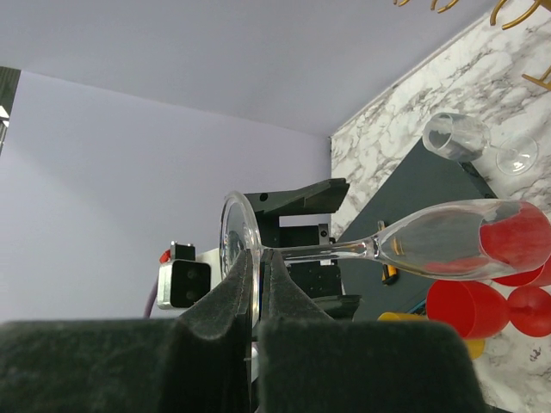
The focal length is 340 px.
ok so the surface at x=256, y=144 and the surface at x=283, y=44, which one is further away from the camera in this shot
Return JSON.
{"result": "surface at x=256, y=144"}
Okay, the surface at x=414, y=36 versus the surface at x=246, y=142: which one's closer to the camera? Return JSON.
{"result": "surface at x=414, y=36"}
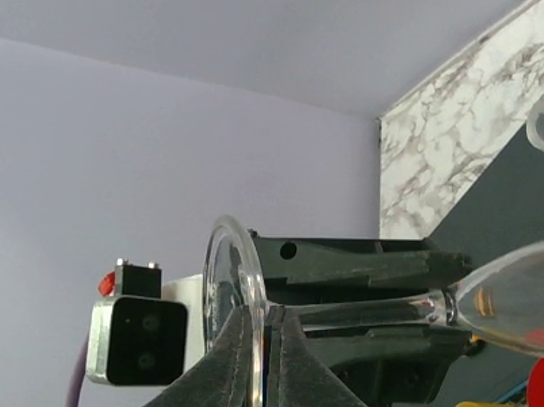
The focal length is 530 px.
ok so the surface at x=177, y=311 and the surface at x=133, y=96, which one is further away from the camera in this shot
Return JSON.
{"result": "surface at x=133, y=96"}
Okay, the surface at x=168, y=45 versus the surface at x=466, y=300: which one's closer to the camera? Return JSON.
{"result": "surface at x=466, y=300"}
